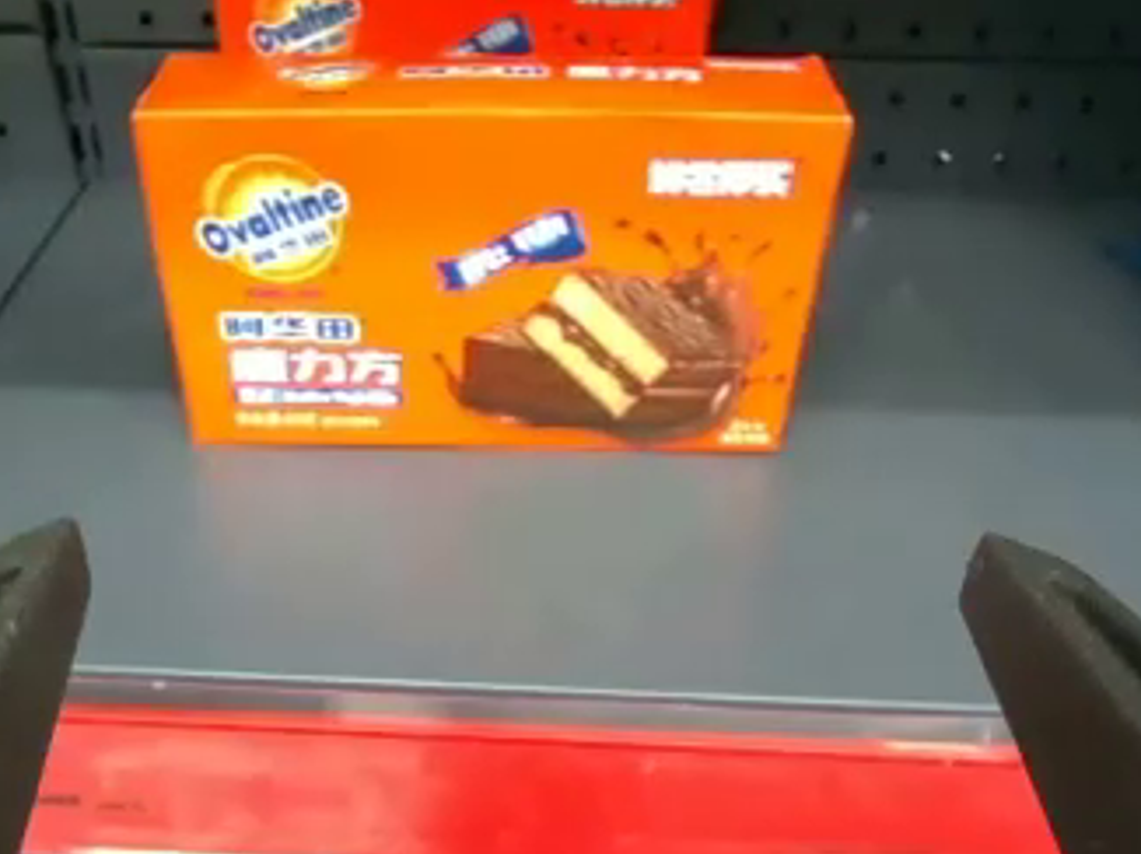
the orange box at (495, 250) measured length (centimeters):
17.8
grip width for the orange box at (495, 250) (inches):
4.1
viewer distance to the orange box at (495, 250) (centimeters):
31.0
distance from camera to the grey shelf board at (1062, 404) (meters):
0.373
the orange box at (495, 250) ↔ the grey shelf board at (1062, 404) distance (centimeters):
19.9
